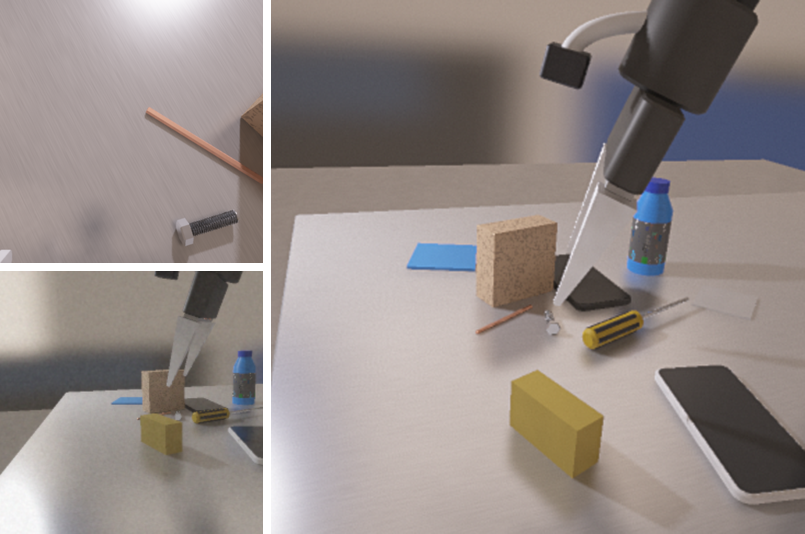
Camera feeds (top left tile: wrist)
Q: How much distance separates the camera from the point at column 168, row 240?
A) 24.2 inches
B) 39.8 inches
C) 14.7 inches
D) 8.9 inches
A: D
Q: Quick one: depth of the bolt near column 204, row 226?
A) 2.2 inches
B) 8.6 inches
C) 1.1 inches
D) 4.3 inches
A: B
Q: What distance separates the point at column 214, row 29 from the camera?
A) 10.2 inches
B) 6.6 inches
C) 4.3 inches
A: A
